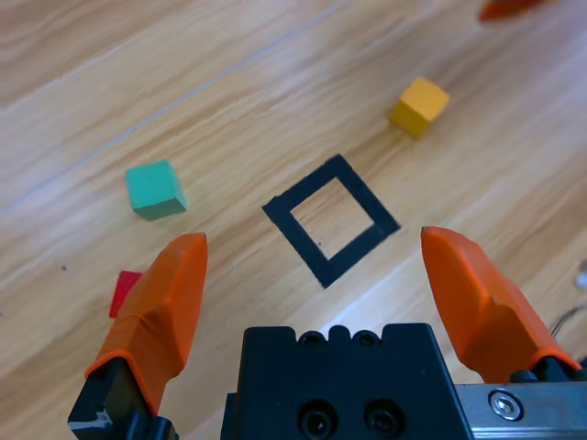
### Relative to the camera, what is the 3D location of the square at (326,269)? Give three values in cm along the axes x right, y down, z forward.
3.4, 4.6, 35.4

